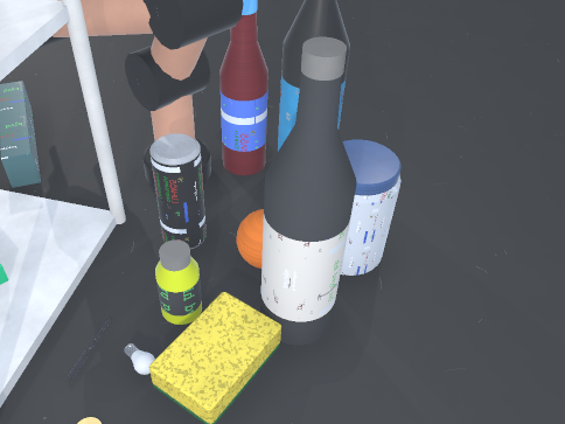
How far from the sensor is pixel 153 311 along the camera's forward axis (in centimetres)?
58.7

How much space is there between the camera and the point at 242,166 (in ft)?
2.478

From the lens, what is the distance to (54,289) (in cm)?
58.6

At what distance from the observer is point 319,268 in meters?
0.489

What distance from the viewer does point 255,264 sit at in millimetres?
615

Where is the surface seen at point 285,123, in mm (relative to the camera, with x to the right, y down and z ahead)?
(3, -107, 690)

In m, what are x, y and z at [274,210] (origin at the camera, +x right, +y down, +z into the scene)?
(-0.007, -0.001, 0.459)

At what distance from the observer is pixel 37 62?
3.202 ft

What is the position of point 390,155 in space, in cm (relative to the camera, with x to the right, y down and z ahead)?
(11.0, -5.7, 58.5)

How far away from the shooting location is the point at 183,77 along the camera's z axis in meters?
0.636

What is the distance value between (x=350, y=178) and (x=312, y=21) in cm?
23.5

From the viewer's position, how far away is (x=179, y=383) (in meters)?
0.486

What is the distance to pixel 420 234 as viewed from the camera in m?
0.696
